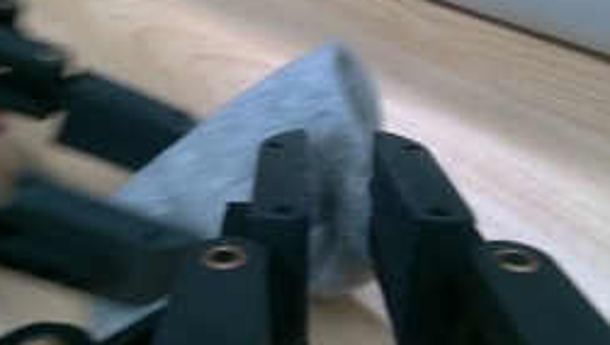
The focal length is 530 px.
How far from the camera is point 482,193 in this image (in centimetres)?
15.3

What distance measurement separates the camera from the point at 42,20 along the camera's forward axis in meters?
0.211

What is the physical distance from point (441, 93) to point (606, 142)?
0.165ft

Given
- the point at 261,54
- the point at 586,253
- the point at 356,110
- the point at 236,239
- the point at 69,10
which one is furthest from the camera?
the point at 69,10

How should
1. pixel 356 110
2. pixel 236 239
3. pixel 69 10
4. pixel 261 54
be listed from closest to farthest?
pixel 236 239, pixel 356 110, pixel 261 54, pixel 69 10

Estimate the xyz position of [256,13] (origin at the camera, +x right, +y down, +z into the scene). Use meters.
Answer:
(-0.019, -0.061, 0.201)

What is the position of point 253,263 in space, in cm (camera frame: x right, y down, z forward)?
(-0.6, 1.1, 6.4)

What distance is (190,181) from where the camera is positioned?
106mm

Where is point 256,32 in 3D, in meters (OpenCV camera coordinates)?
(-0.018, -0.052, 0.196)

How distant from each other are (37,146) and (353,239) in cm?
12.9

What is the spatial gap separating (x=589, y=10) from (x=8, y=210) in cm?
16.5

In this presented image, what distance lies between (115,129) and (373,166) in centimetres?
7.7

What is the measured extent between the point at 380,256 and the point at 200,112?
0.108 m

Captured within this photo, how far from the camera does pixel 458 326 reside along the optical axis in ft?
0.247

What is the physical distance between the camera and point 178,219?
105 millimetres

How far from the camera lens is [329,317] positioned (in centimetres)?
13.8

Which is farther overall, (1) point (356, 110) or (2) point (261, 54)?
(2) point (261, 54)

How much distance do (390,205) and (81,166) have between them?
0.407 ft

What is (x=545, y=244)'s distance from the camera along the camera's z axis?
5.63 inches

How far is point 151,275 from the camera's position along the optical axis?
0.096 metres

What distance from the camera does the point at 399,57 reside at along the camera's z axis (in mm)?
183

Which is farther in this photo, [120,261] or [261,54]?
[261,54]

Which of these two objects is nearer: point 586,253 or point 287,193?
point 287,193
